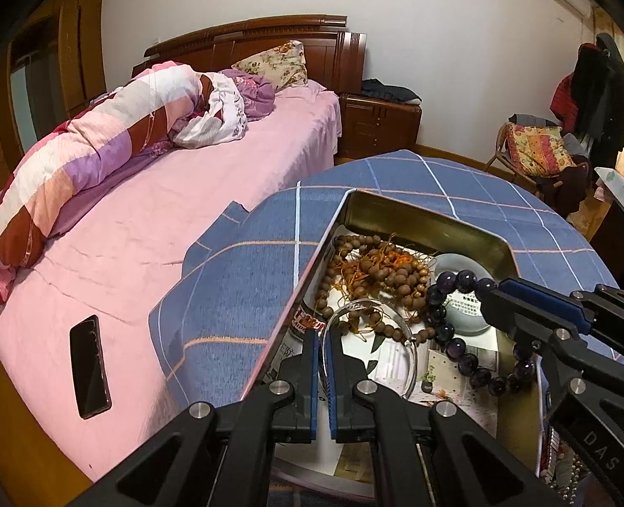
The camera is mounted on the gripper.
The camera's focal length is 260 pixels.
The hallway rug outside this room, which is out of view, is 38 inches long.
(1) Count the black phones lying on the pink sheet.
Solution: There is one black phone on the pink sheet.
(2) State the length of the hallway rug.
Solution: The hallway rug is 38 inches long.
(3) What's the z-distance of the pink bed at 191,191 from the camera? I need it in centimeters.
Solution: 55.9cm
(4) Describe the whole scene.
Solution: A bedroom holds a bed with pink sheets and a bunched-up striped quilt, next to a table covered with a blue checked cloth. On the table, a metal tin contains beaded jewellery and a silver-coloured ring, with the black gripper jaws reaching over it. A chair with a patterned cushion and some hanging clothes are in the background.
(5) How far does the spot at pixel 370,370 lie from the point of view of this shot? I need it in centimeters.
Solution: 14.0cm
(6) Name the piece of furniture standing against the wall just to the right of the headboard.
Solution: A brown wooden nightstand.
